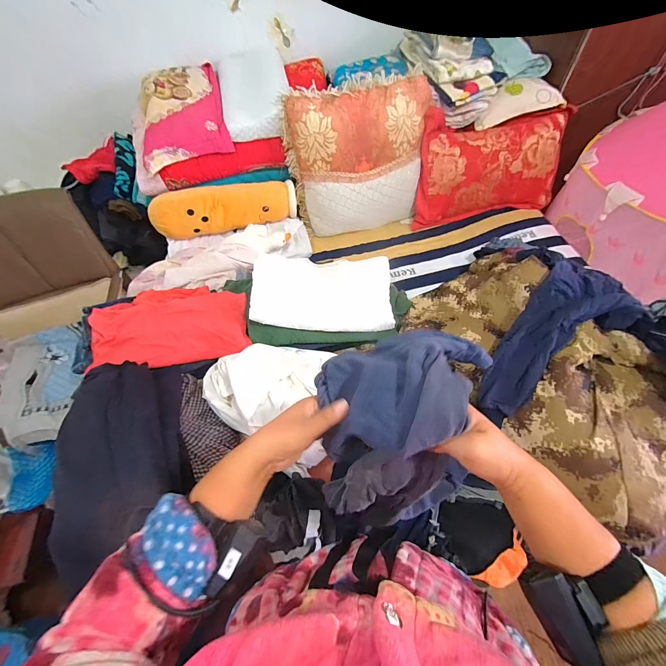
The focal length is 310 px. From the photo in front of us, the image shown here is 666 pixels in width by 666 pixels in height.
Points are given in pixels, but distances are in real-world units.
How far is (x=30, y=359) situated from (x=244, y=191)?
3.820ft

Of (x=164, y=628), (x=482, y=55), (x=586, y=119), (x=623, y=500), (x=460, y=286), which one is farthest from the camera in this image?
(x=586, y=119)

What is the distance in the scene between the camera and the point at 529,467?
304 millimetres

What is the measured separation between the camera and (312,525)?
0.779 metres

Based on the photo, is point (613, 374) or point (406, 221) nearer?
point (613, 374)

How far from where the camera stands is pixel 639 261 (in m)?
1.192

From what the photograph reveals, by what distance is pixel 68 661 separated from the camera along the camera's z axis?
9.43 inches

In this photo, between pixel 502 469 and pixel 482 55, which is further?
pixel 482 55

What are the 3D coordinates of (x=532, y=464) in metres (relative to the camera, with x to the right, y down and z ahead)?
(0.198, 0.131, 0.305)

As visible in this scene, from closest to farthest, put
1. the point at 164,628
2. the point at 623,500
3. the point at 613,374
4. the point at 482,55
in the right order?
the point at 164,628, the point at 623,500, the point at 613,374, the point at 482,55

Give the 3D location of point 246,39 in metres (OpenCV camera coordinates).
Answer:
(-0.418, -1.414, 1.481)

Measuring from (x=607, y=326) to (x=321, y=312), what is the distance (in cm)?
89.5

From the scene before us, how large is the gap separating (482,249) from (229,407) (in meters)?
1.225

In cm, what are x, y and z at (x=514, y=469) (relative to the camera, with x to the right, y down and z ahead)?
(17.9, 13.4, 30.2)

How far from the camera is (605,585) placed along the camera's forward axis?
0.264m

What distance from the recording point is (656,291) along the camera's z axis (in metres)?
1.159

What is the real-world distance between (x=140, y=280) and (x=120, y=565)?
128.6 centimetres

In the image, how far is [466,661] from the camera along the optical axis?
24.0cm

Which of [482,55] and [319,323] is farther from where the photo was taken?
[482,55]

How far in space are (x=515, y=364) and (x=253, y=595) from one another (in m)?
0.802

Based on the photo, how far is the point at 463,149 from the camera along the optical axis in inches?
54.43

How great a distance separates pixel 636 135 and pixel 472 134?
2.043 feet

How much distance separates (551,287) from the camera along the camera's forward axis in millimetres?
944
